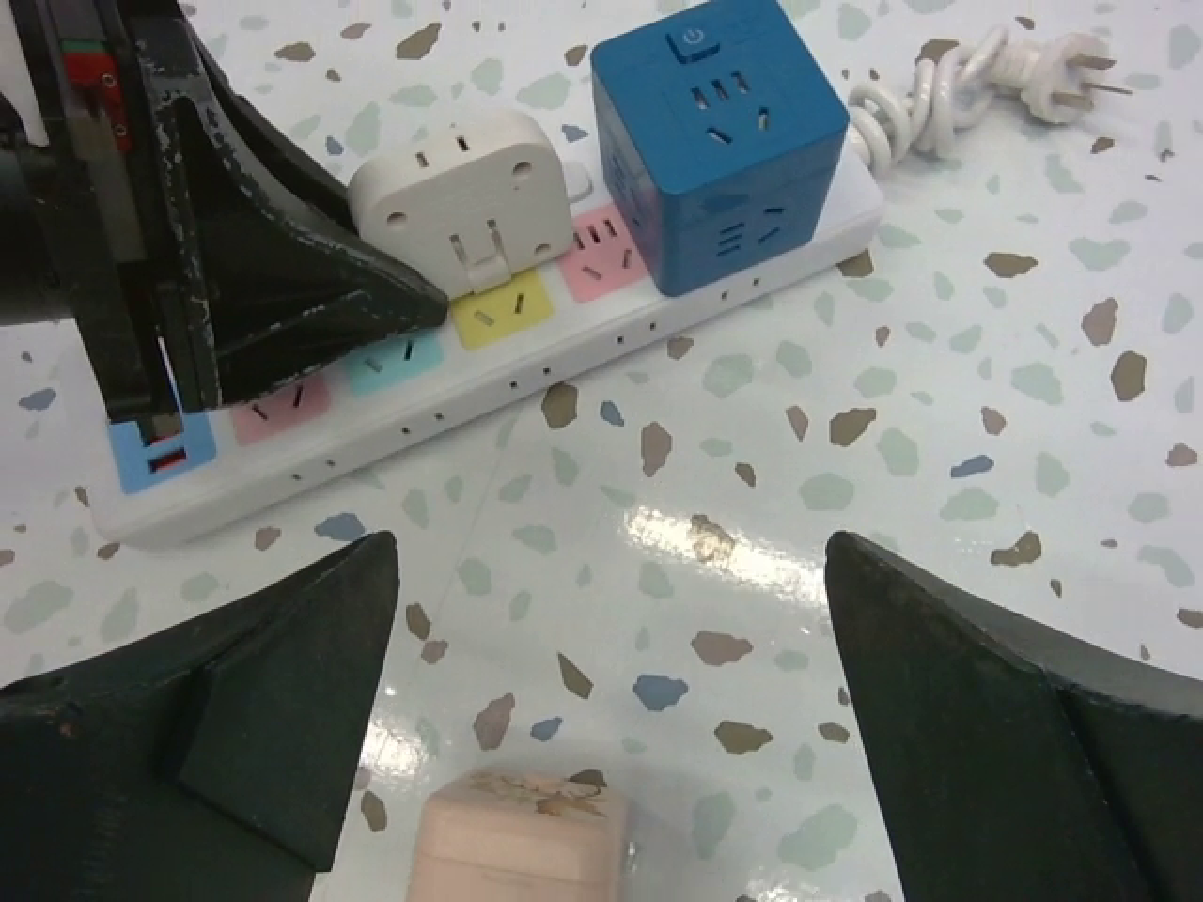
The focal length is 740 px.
Which side edge of the image is the blue cube near column 720, row 113 not nearer to than the white power strip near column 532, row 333, left or right?
Answer: Left
If a horizontal line swept down the image from its top edge, which would it touch first, the white power strip or the blue cube near column 720, row 113?
Answer: The blue cube
Were this image turned on its side clockwise, would the blue cube near column 720, row 113 be shown above or below the white adapter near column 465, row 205?
Answer: Below
